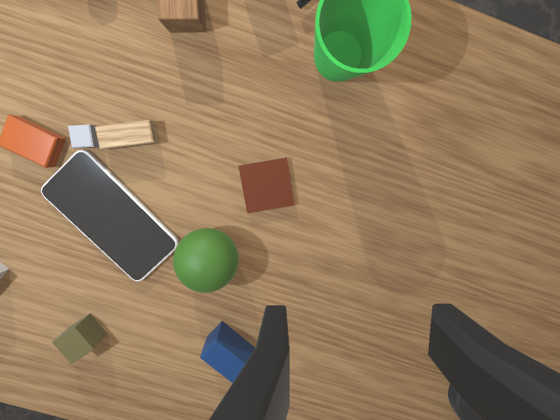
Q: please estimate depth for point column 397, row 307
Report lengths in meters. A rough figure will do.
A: About 0.39 meters.
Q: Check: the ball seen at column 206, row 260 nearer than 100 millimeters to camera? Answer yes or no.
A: No.
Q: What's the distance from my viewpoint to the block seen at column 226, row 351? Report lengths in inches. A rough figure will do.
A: About 14 inches.
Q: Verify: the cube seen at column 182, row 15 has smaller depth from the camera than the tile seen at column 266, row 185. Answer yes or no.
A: Yes.
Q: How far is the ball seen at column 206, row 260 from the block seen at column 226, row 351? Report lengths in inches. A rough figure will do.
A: About 4 inches.
